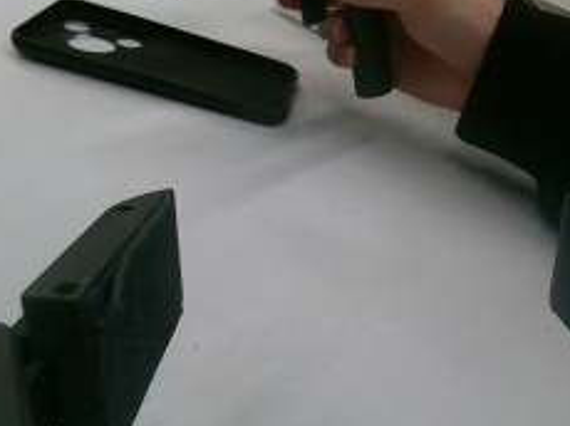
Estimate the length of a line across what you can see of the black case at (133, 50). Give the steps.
Actual size ≈ 16.9 cm
Endpoints: (29, 21), (291, 96)
Size in the image = √((291 - 29)² + (96 - 21)²) = 273 px
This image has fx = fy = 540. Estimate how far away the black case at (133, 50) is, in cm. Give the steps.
Distance = focal length × actual size / size in the image = 540 × 16.9 / 273 = 33.4 cm
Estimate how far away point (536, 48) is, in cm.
28.0
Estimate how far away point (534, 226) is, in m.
0.31
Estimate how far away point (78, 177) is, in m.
0.24
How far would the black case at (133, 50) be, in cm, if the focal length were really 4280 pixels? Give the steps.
Distance = focal length × actual size / size in the image = 4280 × 16.9 / 273 = 265.0 cm
